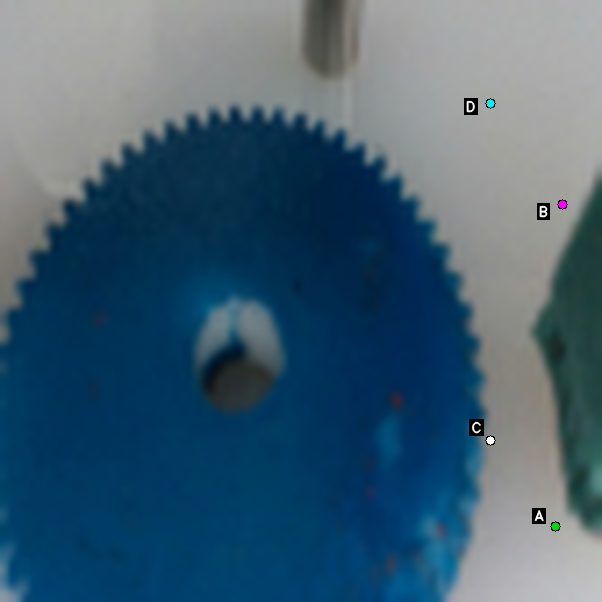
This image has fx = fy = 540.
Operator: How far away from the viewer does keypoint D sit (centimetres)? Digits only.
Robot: 36.8
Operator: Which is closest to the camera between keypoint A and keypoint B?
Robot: keypoint A
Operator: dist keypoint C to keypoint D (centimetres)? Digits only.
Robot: 23.6
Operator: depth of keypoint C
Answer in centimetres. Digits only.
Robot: 30.1
